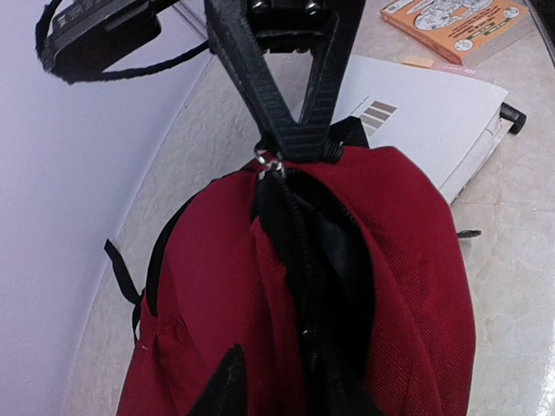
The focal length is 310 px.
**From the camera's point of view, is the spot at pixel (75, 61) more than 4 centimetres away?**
Yes.

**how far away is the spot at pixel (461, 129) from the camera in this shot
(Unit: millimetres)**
The spot at pixel (461, 129) sits about 195 millimetres away.

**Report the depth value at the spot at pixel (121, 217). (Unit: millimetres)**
Around 601 millimetres.

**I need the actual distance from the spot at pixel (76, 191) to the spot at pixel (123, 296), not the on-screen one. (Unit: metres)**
It's about 0.238 metres.

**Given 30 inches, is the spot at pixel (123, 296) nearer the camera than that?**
Yes.

